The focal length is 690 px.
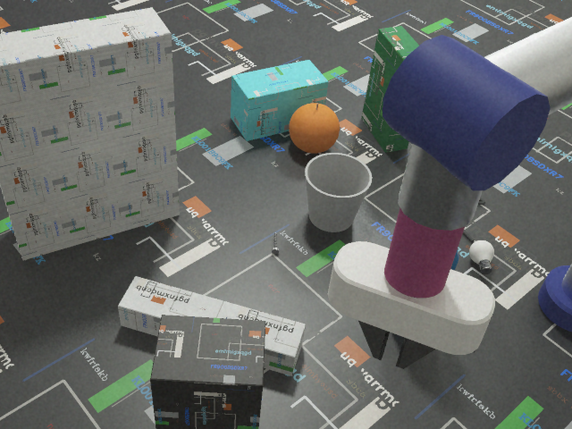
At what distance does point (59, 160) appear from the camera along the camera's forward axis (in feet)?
2.502

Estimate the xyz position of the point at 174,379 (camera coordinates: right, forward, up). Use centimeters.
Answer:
(-9.1, 56.0, -13.5)

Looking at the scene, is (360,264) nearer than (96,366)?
Yes

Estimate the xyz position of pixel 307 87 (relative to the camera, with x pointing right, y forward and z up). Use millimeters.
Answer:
(32, 1015, 188)

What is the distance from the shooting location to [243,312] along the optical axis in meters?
0.762

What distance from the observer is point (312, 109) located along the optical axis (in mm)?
988

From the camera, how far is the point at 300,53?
1.221 metres

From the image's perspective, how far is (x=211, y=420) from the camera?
60.4 cm

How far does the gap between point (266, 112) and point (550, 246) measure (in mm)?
437

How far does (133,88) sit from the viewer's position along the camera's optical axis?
2.446ft

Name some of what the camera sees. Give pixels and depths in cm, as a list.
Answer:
- box [208, 373]: 56.6 cm
- bulb [482, 255]: 87.1 cm

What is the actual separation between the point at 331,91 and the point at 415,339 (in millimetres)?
719

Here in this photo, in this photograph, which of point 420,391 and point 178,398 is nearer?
point 178,398

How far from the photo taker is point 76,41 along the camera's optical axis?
27.41 inches

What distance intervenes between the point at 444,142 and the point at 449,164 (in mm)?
14

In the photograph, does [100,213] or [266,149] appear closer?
[100,213]

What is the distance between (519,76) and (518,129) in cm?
3.4

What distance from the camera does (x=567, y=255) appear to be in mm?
917
